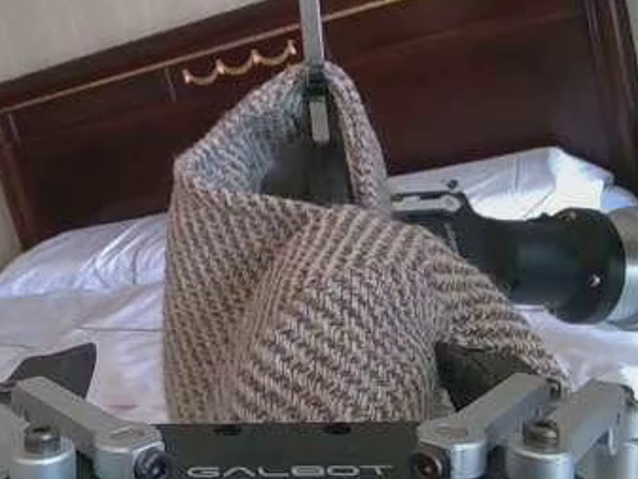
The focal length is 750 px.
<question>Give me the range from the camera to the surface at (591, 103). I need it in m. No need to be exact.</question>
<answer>1.8</answer>
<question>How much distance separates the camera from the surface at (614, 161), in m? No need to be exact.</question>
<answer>1.9</answer>
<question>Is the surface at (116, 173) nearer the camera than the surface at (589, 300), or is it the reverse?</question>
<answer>surface at (589, 300)</answer>
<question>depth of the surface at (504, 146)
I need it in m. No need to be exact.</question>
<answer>1.9</answer>
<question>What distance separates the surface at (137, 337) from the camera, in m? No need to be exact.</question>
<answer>1.3</answer>
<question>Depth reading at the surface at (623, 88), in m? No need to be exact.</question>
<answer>1.8</answer>
